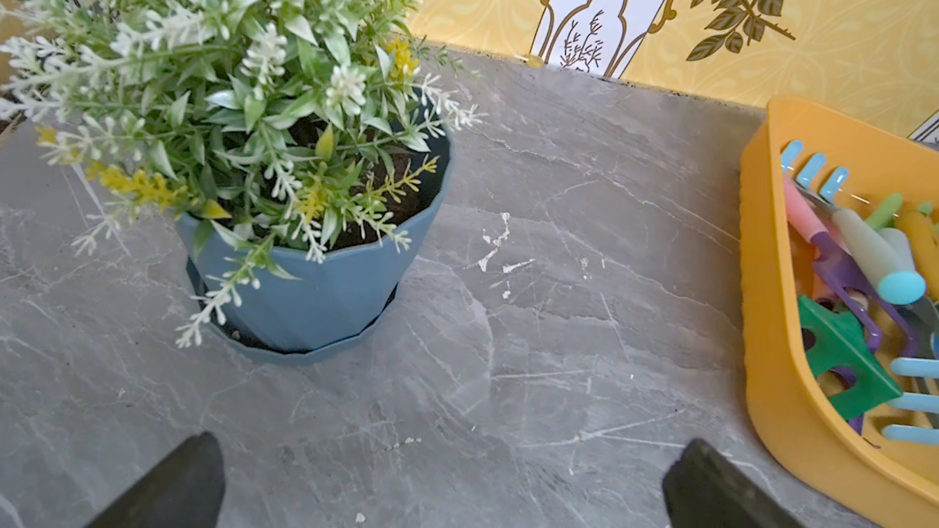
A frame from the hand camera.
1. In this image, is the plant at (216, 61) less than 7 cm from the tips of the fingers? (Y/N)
N
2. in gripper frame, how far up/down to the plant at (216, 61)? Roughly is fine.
up by 6 cm
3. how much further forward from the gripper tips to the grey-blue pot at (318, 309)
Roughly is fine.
11 cm
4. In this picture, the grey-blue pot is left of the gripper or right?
left
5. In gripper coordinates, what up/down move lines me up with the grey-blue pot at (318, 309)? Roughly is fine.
down by 5 cm
